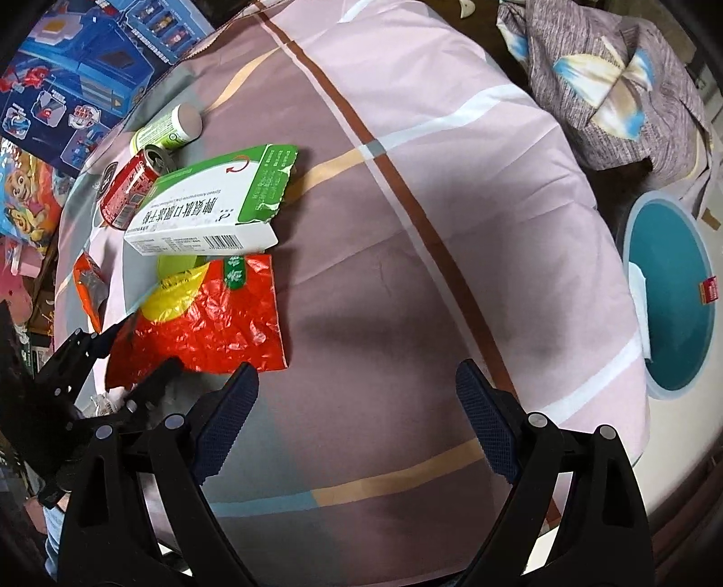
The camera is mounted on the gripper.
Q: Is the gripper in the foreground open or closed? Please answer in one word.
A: Open
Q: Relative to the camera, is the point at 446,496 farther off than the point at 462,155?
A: no
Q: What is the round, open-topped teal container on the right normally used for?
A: It is normally used for holding rubbish.
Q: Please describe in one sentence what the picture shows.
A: A gripper is positioned over a striped cloth-covered surface holding a green and white box, a red can, a shiny red packet and other small items, with a teal bin standing to the right.
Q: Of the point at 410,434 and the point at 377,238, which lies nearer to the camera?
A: point at 410,434
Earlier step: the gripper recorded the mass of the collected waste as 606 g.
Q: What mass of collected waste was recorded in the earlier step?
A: 606 g
